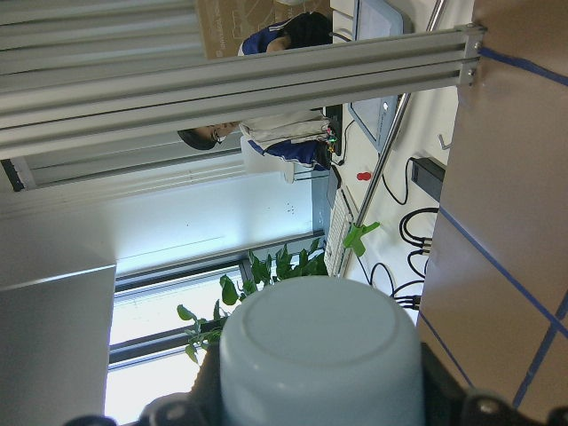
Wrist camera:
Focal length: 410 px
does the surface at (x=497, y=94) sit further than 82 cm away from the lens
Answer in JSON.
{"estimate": false}

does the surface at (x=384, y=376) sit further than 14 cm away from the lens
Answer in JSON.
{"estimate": false}

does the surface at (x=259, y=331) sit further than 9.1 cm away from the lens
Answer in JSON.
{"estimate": true}

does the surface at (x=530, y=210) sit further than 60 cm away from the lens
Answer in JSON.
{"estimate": false}

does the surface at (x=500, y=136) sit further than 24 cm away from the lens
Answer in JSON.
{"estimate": true}

